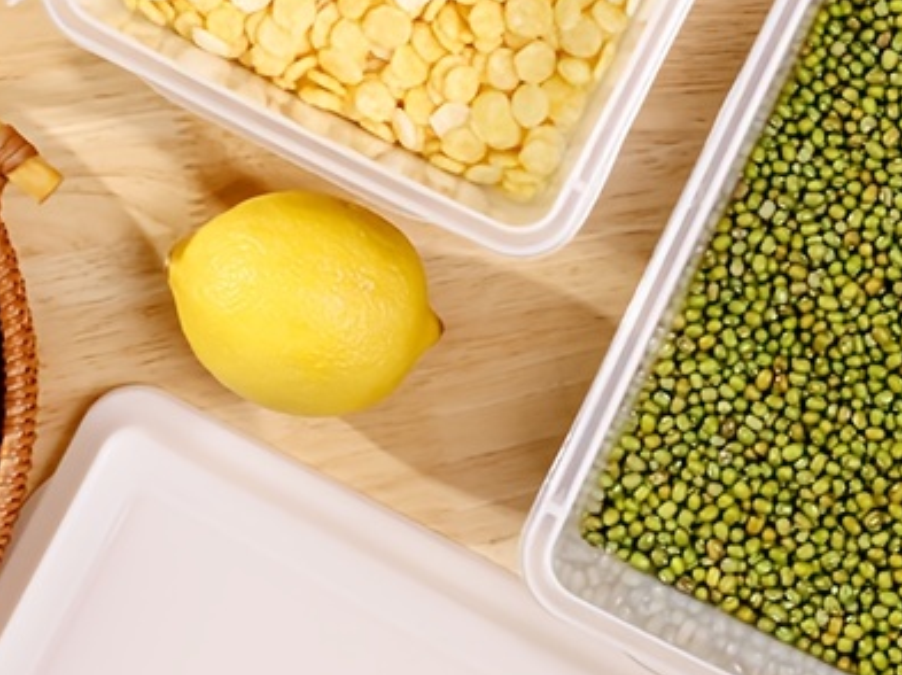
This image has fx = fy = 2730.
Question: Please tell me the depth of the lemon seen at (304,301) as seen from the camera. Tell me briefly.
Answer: Somewhere near 71 centimeters.

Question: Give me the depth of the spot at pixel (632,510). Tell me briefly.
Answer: About 75 centimeters.

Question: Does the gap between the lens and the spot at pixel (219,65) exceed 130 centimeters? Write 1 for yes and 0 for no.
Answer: 0

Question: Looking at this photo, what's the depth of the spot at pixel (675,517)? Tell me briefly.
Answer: Roughly 76 centimeters from the viewpoint.

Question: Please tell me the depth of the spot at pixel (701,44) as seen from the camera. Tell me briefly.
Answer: It's 77 centimeters away.

